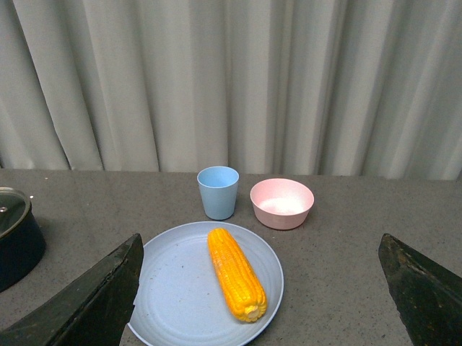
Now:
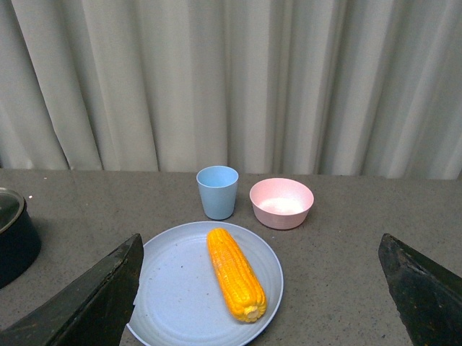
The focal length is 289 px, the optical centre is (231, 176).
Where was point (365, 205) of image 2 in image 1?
[365, 205]
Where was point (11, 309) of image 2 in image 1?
[12, 309]
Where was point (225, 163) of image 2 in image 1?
[226, 164]
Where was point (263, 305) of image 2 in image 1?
[263, 304]
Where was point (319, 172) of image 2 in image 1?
[319, 173]
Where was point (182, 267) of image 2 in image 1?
[182, 266]
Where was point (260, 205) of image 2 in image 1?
[260, 205]
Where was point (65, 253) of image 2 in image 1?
[66, 253]
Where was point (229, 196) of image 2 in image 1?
[229, 196]
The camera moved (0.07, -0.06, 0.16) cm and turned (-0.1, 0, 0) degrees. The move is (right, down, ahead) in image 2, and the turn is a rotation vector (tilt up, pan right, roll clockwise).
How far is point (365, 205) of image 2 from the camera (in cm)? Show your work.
Match in image 1: (365, 205)
Lens distortion: small
With the camera's turn undone = (365, 205) rotated by (0.1, 0, 0) degrees = (365, 204)
Disparity in y = 204 − 205 = -1 px, too small to triangulate
Depth ≈ 59.1 cm
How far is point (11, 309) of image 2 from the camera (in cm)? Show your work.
Match in image 1: (12, 309)
Lens distortion: small
With the camera's turn undone = (12, 309) rotated by (0.1, 0, 0) degrees = (12, 308)
Disparity in x = 12 − 11 = 1 px, too small to triangulate
Depth ≈ 39.3 cm
